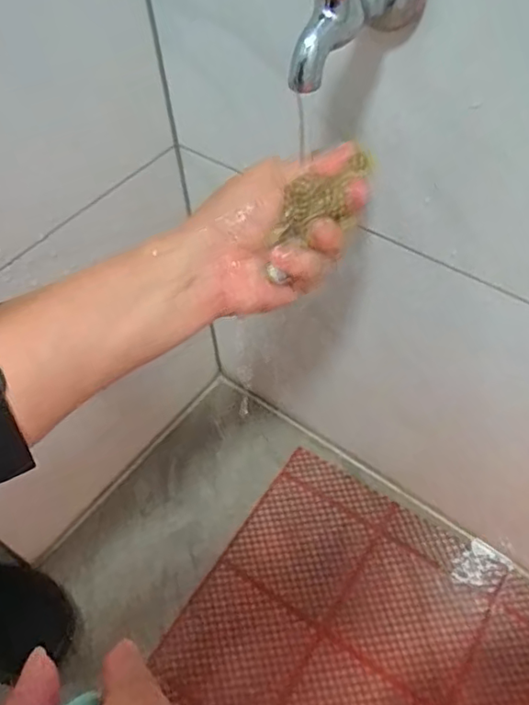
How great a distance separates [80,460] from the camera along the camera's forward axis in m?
0.668

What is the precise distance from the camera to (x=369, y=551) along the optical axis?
2.305 ft

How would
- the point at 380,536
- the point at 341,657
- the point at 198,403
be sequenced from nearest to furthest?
1. the point at 341,657
2. the point at 380,536
3. the point at 198,403

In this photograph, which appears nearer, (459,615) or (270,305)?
(270,305)

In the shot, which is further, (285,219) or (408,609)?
(408,609)

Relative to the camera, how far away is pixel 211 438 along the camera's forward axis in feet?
2.593

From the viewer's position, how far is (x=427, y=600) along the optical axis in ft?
2.201

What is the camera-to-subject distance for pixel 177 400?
781mm

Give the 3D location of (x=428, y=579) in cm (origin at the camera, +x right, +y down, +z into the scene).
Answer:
(19.3, 26.6, 68.4)

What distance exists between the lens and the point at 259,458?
77.9 centimetres

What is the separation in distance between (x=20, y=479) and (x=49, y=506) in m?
0.071

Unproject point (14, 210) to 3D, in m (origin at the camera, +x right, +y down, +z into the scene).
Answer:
(-0.198, -0.112, 0.456)

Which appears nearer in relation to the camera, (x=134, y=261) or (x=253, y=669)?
(x=134, y=261)

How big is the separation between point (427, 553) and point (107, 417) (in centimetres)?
41.4

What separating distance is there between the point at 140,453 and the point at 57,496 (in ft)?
0.437

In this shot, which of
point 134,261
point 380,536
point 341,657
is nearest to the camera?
point 134,261

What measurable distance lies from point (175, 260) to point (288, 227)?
70 mm

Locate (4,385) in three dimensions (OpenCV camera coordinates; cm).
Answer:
(-12.7, 1.6, 28.2)

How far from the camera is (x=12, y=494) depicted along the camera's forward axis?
1.993 feet

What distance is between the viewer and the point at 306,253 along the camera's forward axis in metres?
0.353

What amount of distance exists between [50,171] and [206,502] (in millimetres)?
448

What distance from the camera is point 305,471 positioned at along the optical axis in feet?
2.523

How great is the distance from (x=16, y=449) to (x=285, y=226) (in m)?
0.193
